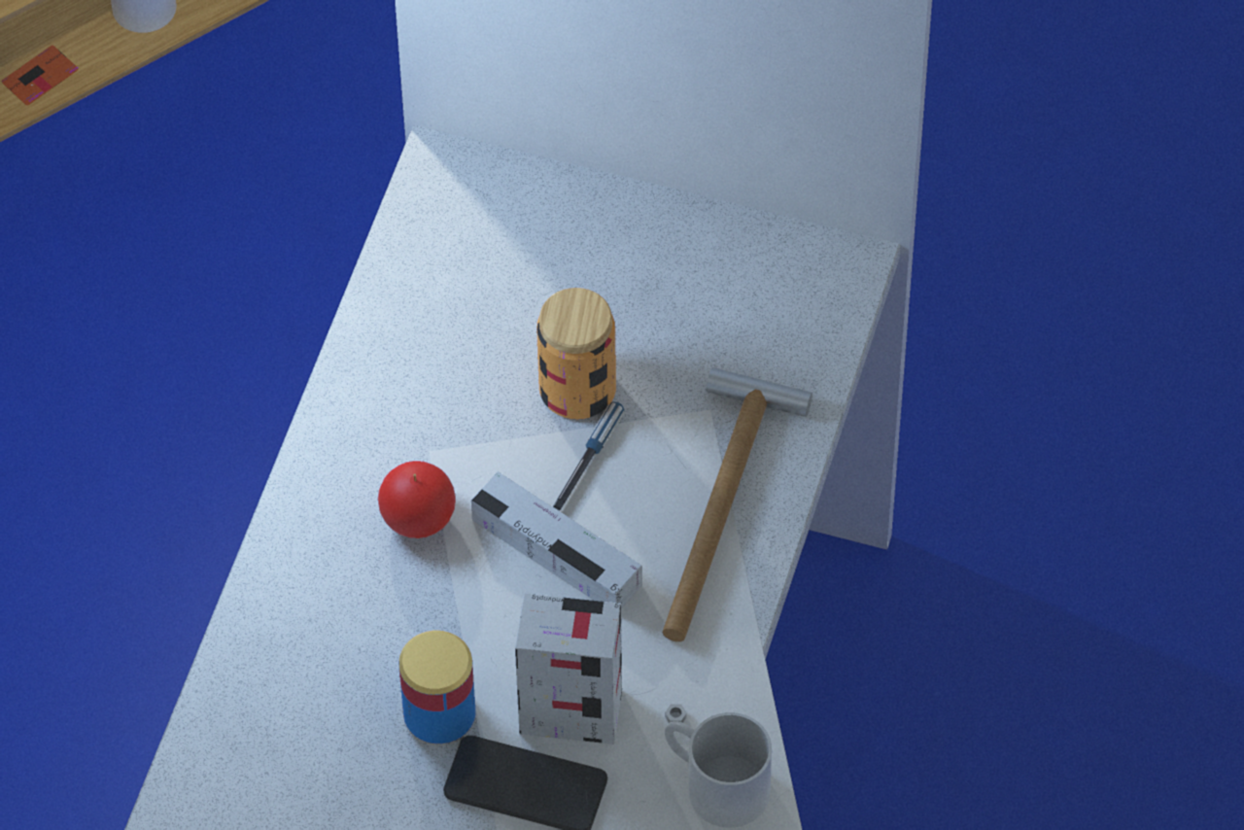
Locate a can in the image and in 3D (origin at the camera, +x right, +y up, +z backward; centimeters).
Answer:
(437, 687), at (-18.3, -27.2, -479.8)

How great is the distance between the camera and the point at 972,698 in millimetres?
5636

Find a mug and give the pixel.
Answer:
[726,767]

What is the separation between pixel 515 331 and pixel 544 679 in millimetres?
513

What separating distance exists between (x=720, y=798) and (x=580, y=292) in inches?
22.84

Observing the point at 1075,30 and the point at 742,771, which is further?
the point at 1075,30

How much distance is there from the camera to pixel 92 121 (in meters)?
6.11

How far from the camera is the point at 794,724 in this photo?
5.62 metres

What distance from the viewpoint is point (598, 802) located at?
15.884ft

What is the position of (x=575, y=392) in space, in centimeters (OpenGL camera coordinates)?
(-4.8, 2.4, -505.2)

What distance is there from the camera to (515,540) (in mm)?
5000

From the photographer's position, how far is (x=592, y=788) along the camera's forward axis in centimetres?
484.9

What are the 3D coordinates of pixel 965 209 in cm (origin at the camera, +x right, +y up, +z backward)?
(42.9, 25.7, -602.0)

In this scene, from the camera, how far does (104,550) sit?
5.75 m

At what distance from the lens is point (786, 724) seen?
5.62 meters

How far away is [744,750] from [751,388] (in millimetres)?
436

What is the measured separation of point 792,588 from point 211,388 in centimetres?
76.1

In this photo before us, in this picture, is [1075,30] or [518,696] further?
[1075,30]
